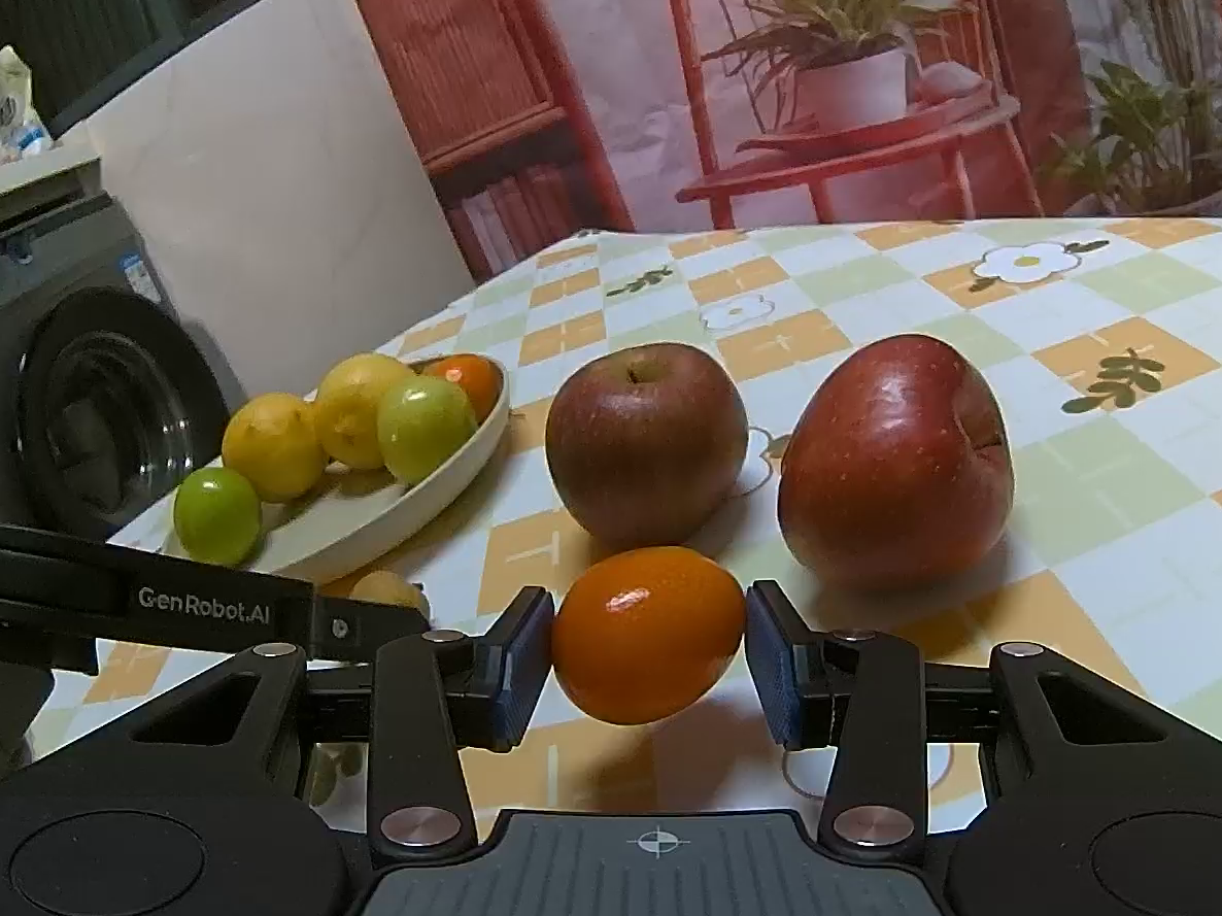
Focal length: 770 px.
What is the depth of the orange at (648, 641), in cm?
14.2
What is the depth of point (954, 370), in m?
0.177
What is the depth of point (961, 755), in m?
0.143
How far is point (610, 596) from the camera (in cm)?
13.4
